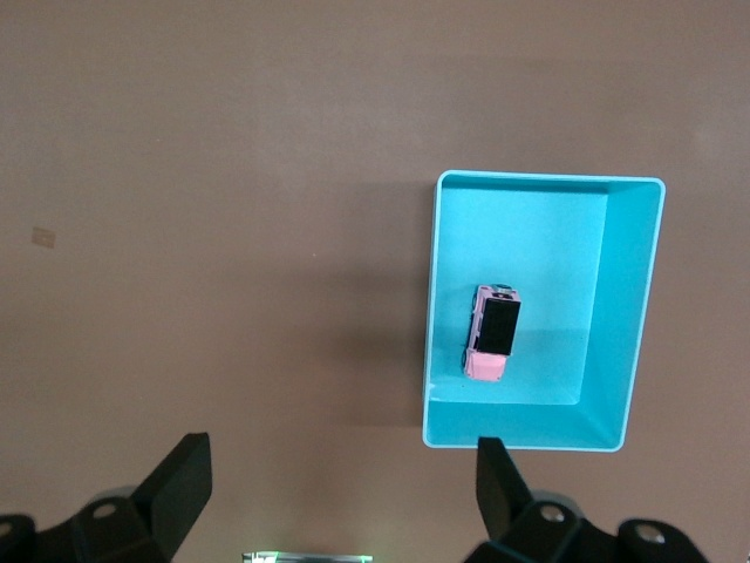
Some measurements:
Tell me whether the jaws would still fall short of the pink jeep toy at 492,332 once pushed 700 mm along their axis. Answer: No
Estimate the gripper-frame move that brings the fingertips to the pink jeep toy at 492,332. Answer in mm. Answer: 154 right / 45 down / 383 forward
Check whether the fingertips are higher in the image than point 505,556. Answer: Yes
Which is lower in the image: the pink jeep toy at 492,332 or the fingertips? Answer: The fingertips
